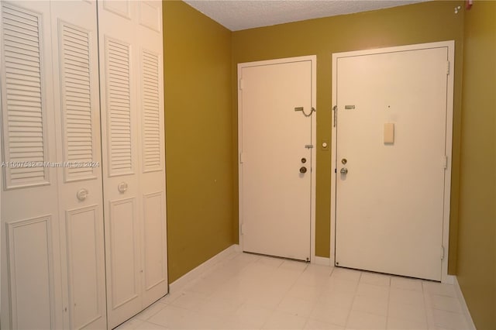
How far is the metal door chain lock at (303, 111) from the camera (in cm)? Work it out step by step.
Edges: (294, 110), (315, 111)
Physical span: about 21.9 cm
Span in pixels = sqrt((315 - 294)^2 + (111 - 110)^2) = 21 px
Focal length: about 310 px
Distance from the camera = focal length * physical span / span in pixels = 310 * 21.9 / 21 = 323.3 cm
